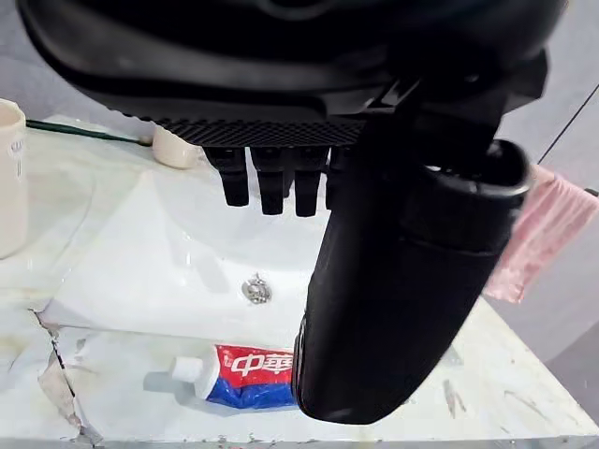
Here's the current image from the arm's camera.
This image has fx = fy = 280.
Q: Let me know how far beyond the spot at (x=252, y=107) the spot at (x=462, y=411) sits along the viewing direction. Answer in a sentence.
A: Taking the spot at (x=252, y=107) as the reference, the spot at (x=462, y=411) is farther away by 247 millimeters.
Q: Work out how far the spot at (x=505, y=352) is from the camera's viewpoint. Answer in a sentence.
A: The camera sees the spot at (x=505, y=352) at a depth of 420 millimeters.
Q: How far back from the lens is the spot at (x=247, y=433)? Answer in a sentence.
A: The spot at (x=247, y=433) sits 213 millimeters from the camera.
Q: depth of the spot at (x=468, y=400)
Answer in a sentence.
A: The camera's distance to the spot at (x=468, y=400) comes out to 316 millimeters.
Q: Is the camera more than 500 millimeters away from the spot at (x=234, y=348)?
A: nope
